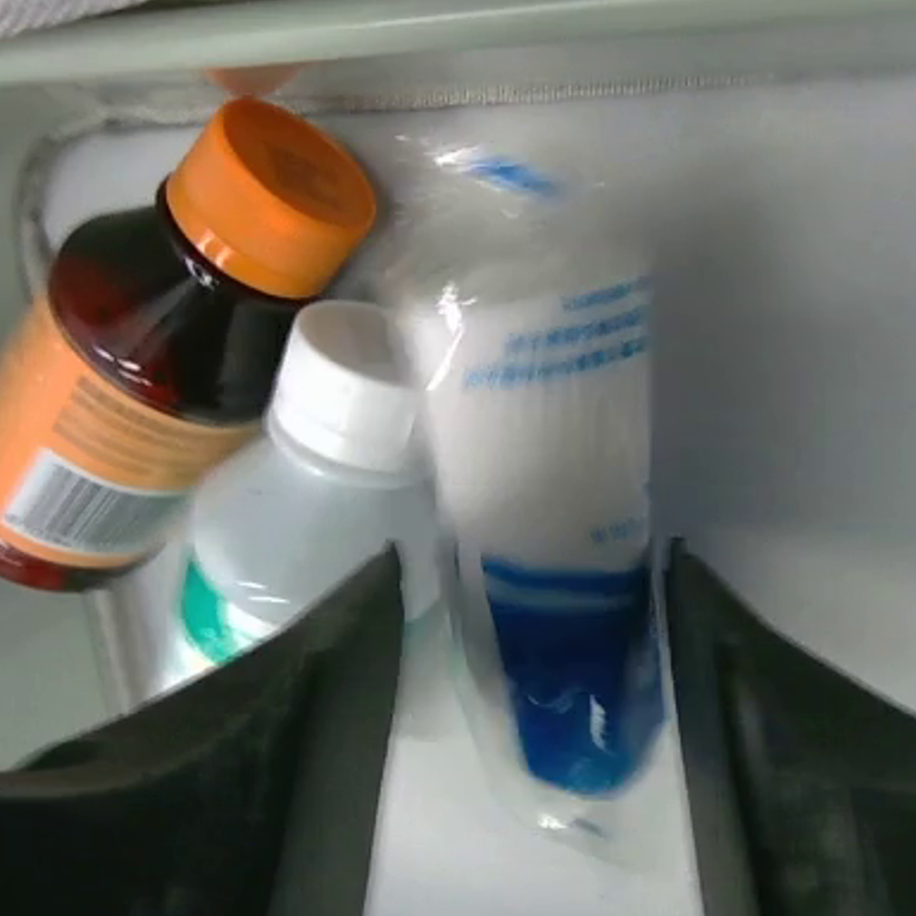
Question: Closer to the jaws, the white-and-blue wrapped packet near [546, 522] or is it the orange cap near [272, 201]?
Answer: The white-and-blue wrapped packet

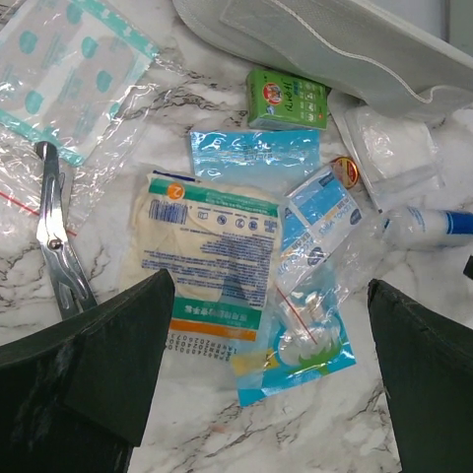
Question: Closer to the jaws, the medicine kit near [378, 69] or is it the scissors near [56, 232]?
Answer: The scissors

